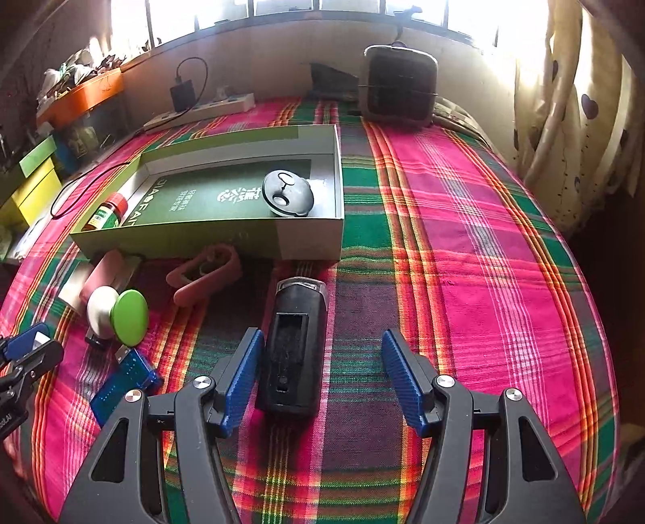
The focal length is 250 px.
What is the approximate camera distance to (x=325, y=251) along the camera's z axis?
149 millimetres

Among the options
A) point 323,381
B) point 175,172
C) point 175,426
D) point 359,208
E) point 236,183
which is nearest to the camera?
point 175,426

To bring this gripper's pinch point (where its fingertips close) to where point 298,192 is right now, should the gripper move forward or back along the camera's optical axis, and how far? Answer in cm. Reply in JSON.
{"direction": "forward", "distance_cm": 5.0}

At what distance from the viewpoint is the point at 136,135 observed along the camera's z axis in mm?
406

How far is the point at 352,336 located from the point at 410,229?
0.315ft

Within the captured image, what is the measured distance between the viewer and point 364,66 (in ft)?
0.87

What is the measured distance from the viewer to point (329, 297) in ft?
0.46

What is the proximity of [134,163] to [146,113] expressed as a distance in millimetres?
450

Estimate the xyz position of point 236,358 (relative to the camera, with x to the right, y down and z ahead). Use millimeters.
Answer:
(-33, 35, 89)

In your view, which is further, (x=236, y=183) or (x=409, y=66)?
(x=409, y=66)

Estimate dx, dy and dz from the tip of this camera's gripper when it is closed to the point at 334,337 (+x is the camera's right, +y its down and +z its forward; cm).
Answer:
(0.6, -0.2, -0.3)

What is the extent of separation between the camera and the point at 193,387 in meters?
0.07

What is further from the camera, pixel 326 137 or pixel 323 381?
pixel 326 137

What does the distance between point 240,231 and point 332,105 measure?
1.303 feet

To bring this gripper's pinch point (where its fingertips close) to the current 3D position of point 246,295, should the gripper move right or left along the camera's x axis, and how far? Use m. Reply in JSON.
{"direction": "left", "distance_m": 0.045}

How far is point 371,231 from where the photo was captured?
17.3 cm

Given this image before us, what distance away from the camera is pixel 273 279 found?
0.15 m

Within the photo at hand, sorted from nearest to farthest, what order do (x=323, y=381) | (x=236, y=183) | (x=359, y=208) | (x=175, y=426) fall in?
(x=175, y=426) → (x=323, y=381) → (x=359, y=208) → (x=236, y=183)

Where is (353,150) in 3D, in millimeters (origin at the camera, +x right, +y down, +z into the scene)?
(37, -137, 257)

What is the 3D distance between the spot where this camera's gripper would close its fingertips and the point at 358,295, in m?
0.03

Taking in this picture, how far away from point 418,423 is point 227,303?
0.12m

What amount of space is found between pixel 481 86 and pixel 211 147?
581mm

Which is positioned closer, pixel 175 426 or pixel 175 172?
pixel 175 426

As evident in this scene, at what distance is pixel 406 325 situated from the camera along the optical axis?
12.9cm

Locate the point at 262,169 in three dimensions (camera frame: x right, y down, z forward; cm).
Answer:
(-5.7, -10.0, 22.6)

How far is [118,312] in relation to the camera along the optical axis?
0.10m

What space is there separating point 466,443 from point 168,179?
12.57 inches
